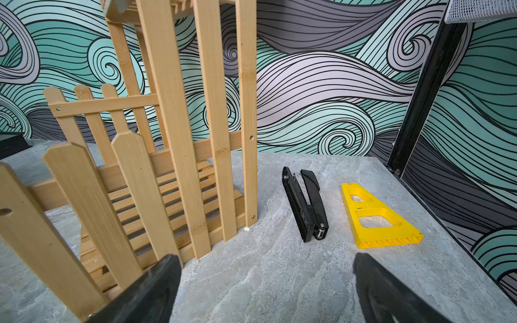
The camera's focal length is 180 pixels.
In this image, would the yellow plastic block @ (x=402, y=233) be right or left of the black stapler?

right

Relative to the photo, should the black stapler be pushed down or up so it arrives at the yellow plastic block @ (x=402, y=233)?

down

Is the black stapler under 8.5 centimeters across?

yes

